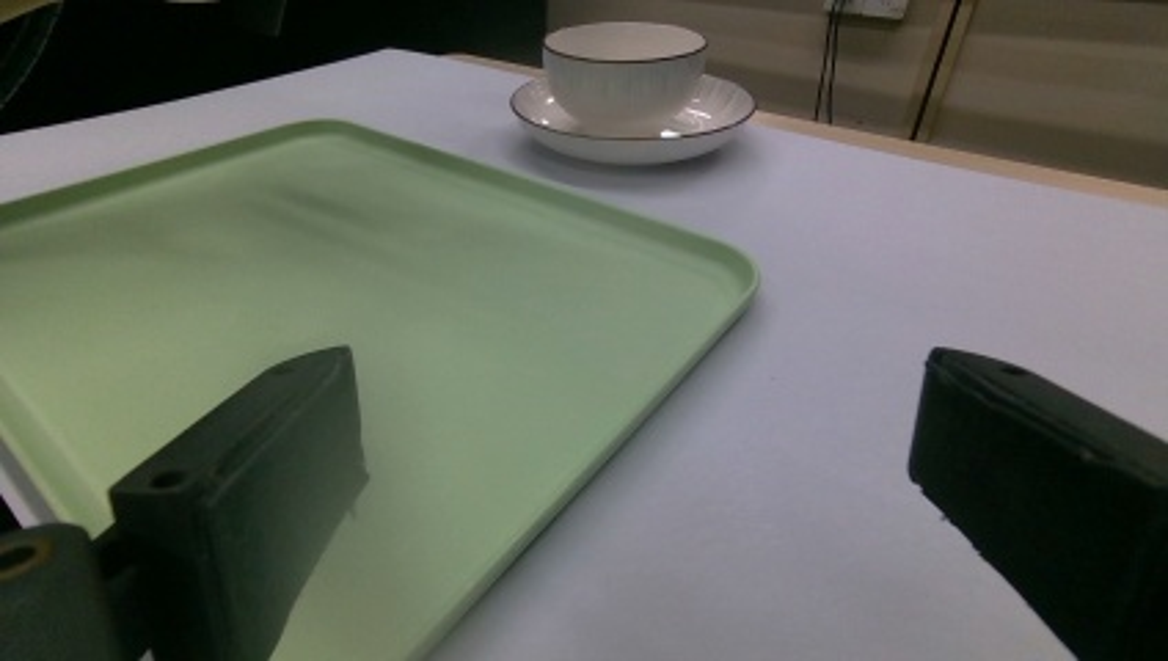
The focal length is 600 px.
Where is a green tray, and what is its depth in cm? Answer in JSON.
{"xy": [524, 307], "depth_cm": 27.7}
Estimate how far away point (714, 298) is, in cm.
28.1
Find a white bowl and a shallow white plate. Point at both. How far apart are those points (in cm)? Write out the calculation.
White bowl: at (621, 67), depth ≈ 37.1 cm
Shallow white plate: at (643, 144), depth ≈ 37.8 cm
Difference across the image ≈ 4.8 cm
Depth difference = 37.8 - 37.1 = 0.7 cm
Total distance = √(difference across the image² + depth difference²) = √(4.8² + 0.7²) = 4.9 cm
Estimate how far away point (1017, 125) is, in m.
1.282
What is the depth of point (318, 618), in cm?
16.5
